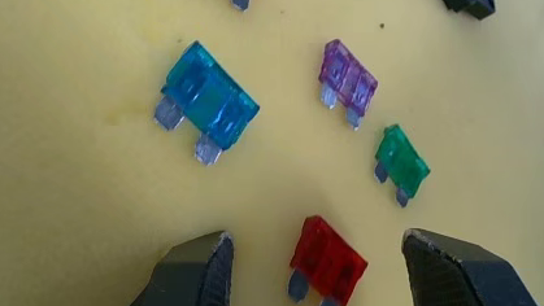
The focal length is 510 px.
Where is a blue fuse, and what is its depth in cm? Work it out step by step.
Location: (199, 92)
Edges: (169, 74), (236, 140)
Size in the image = √((236 − 169)² + (140 − 74)²) = 94 px
True size ≈ 1.9 cm
Distance from the camera = focal length × true size ÷ size in the image = 510 × 1.9 ÷ 94 = 10.3 cm
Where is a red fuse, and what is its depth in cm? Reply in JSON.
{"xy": [326, 263], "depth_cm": 11.4}
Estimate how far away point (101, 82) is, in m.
0.091
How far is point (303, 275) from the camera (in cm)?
11.1
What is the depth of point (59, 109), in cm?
8.5
